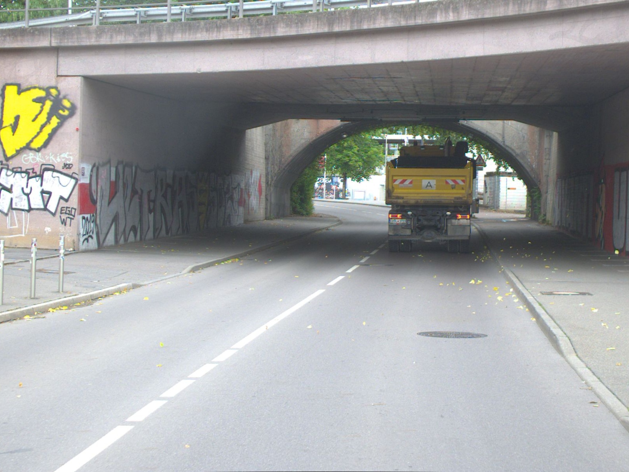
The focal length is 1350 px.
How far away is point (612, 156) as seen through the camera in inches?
1665

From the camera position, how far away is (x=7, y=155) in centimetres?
3493

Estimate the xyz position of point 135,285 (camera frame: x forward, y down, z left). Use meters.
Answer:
(24.23, 0.88, 3.23)

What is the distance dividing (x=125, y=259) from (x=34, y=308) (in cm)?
1241

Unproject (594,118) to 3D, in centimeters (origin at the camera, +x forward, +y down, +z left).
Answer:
(4649, -404, -969)

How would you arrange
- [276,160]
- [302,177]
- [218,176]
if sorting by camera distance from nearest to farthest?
1. [218,176]
2. [276,160]
3. [302,177]

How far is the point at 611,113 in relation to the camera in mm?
43134

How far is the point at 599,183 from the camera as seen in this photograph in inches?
1838

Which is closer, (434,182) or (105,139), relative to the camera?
(105,139)

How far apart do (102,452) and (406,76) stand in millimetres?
25889

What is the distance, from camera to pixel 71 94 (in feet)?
112

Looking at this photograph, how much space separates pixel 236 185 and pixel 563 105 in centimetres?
1518

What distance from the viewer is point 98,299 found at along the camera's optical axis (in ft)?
71.1

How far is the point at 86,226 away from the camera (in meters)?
34.1

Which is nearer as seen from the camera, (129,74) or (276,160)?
(129,74)

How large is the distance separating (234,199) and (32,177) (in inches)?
840

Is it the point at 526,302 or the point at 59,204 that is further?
the point at 59,204

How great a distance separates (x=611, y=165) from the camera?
42.8 m

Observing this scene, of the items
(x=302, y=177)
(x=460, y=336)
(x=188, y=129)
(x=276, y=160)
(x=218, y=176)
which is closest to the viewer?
(x=460, y=336)

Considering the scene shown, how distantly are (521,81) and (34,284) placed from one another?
1625 centimetres

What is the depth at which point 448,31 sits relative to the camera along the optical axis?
2864cm

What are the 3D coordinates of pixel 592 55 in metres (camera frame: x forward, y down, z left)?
(27.60, -3.68, -5.69)

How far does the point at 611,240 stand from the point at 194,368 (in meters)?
31.0
